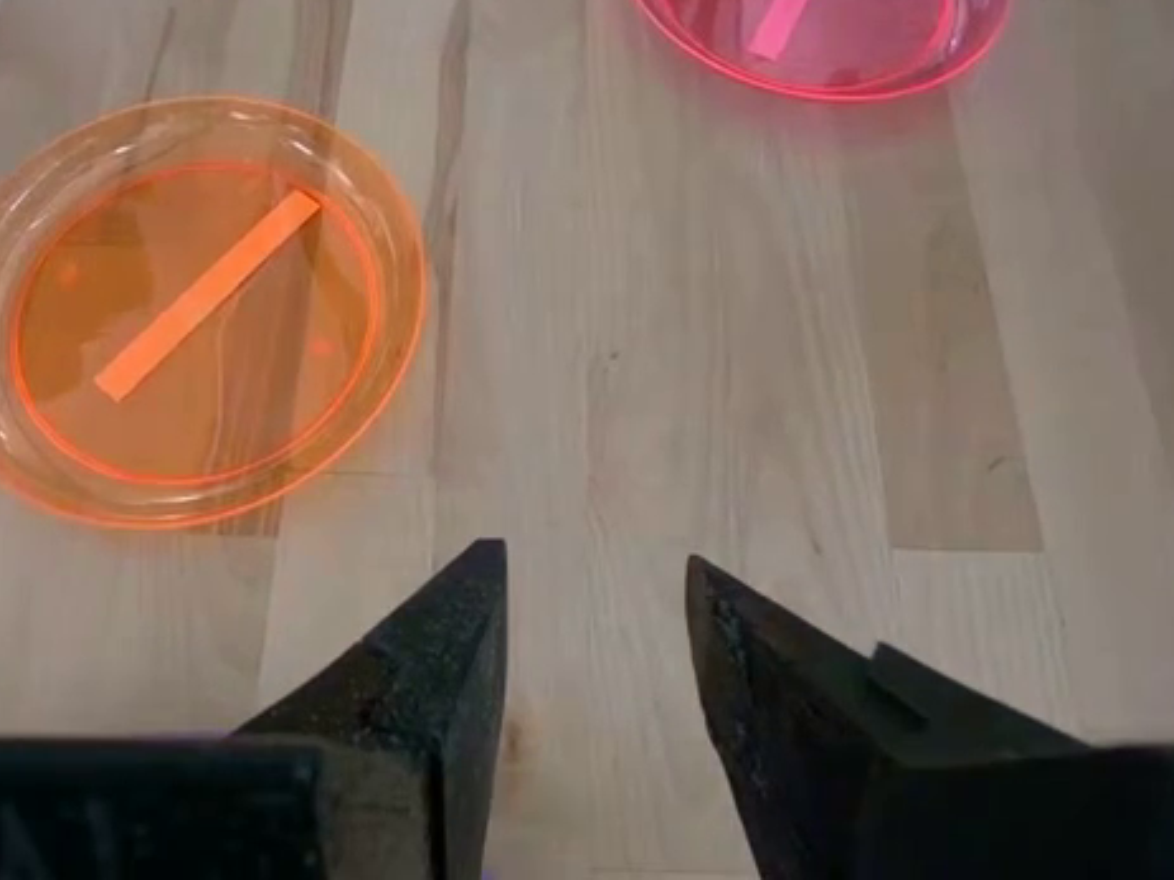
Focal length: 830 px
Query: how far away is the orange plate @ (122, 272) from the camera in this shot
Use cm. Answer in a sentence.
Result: The orange plate @ (122, 272) appears at a camera distance of 27.8 cm.
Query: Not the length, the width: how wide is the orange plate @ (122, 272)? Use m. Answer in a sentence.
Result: From the image, the width of the orange plate @ (122, 272) is estimated at 0.161 m.
